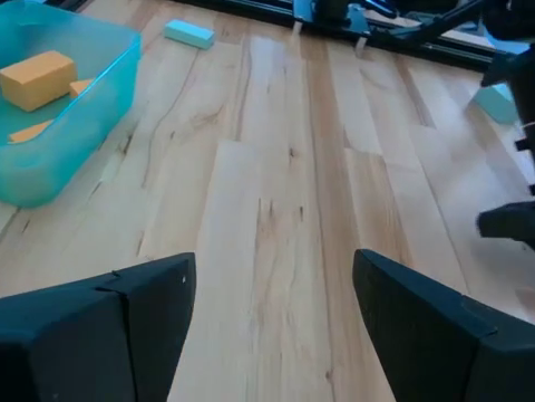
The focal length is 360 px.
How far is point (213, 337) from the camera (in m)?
0.225
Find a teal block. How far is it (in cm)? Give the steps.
Pixel: (185, 32)
Opposite edges: (165, 26), (213, 41)
Span in the image = sqrt((213 - 165)^2 + (41 - 26)^2) = 50 px
True span: about 6.7 cm
Depth = focal length * true span / span in the image = 360 * 6.7 / 50 = 48.2 cm
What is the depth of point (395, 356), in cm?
8.3
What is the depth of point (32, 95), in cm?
32.2
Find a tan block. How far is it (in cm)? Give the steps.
Pixel: (33, 79)
Opposite edges: (4, 94), (74, 67)
Span in the image = sqrt((74 - 4)^2 + (94 - 67)^2) = 75 px
True span: about 6.6 cm
Depth = focal length * true span / span in the image = 360 * 6.6 / 75 = 31.7 cm
